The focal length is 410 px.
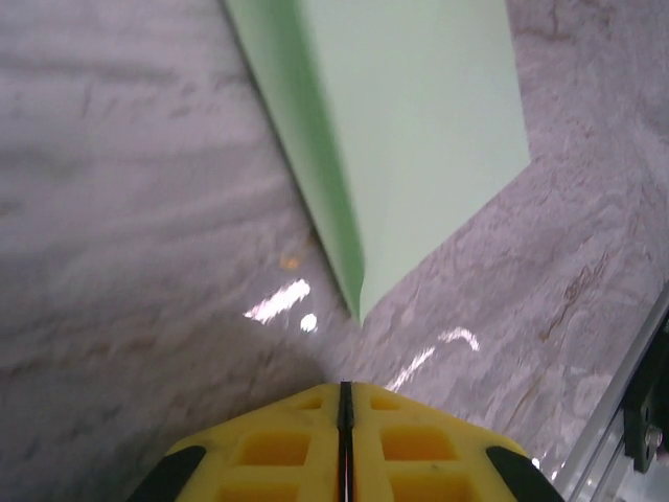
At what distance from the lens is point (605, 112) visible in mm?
186

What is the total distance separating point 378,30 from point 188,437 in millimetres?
92

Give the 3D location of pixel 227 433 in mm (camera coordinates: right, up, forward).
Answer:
(-18, -30, 66)

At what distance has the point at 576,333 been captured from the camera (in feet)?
0.629

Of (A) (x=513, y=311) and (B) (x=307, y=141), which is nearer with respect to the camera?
(B) (x=307, y=141)

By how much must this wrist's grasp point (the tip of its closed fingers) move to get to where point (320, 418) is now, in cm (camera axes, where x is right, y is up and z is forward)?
(-0.5, 0.6, -2.2)

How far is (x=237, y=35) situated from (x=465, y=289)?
0.094 meters

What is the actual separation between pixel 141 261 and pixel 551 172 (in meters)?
0.148

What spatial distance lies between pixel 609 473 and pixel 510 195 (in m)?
0.231

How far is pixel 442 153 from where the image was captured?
0.112 metres

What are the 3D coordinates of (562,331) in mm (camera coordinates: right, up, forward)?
(99, -35, 181)

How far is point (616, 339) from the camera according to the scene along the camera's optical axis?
235 mm

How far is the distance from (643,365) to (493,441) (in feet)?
0.936

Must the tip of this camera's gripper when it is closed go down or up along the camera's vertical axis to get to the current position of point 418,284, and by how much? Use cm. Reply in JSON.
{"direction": "up", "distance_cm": 2.6}

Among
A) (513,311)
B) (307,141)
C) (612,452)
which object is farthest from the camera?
(612,452)

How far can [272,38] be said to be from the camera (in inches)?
2.96

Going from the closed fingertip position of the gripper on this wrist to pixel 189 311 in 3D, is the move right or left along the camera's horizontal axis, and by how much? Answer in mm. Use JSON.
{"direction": "left", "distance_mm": 28}

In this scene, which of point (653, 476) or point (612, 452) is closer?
point (612, 452)

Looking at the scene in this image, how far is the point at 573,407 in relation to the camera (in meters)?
0.201

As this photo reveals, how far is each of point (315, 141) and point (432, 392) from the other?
8.1cm

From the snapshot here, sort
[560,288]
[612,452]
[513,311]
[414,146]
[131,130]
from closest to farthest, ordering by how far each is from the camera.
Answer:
[131,130]
[414,146]
[513,311]
[560,288]
[612,452]

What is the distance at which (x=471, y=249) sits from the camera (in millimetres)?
127

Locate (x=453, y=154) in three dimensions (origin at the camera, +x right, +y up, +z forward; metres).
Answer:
(0.032, 0.027, 0.115)

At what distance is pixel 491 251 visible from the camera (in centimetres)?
13.5

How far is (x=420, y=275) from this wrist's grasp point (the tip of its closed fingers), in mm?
40

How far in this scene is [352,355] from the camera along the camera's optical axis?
0.323 ft

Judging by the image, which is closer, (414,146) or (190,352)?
(190,352)
